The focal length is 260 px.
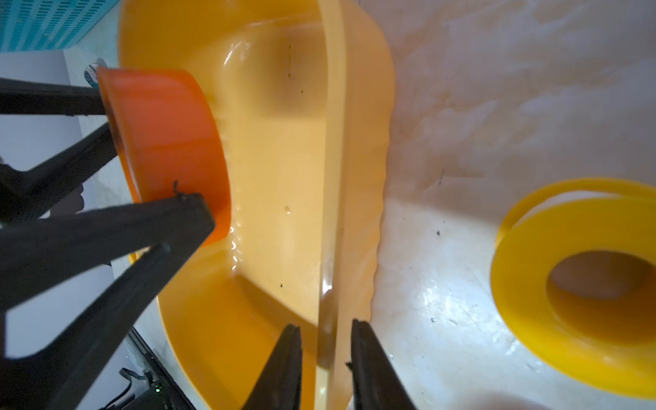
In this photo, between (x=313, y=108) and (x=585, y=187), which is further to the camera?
(x=313, y=108)

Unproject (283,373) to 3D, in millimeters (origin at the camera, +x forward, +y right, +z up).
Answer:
(72, -12, -43)

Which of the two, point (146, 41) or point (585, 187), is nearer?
point (585, 187)

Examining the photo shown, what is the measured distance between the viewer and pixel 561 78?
87 millimetres

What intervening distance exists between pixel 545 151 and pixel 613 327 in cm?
5.6

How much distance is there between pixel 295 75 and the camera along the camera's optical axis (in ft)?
0.50

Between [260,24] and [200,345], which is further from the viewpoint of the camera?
[200,345]

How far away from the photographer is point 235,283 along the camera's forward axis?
24.0 cm

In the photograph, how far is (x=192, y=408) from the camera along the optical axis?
0.44 m

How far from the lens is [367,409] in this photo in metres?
0.07

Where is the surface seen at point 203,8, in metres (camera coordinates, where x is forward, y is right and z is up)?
(0.146, -0.074, 0.108)

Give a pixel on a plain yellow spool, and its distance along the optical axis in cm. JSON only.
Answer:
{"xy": [610, 284], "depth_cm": 9.2}

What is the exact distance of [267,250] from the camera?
0.21 metres

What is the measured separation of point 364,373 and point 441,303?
7.7 cm

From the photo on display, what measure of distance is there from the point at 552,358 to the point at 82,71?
628mm

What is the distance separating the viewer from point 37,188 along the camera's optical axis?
0.12 meters

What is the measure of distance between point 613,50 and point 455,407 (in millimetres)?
161

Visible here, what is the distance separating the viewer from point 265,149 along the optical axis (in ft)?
0.60
